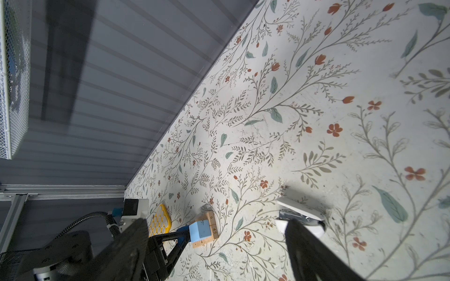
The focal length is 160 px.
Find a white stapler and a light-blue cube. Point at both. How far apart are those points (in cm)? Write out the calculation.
White stapler: at (299, 212), depth ≈ 20.0 cm
Light-blue cube: at (199, 228), depth ≈ 30.7 cm
Offset in the image plane ≈ 16.0 cm
Depth offset = 30.7 - 20.0 = 10.7 cm
Total distance = sqrt(offset in the image plane^2 + depth offset^2) = sqrt(16.0^2 + 10.7^2) = 19.2 cm
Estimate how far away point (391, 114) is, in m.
0.174
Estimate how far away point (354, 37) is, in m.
0.212
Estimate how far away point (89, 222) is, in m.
0.738
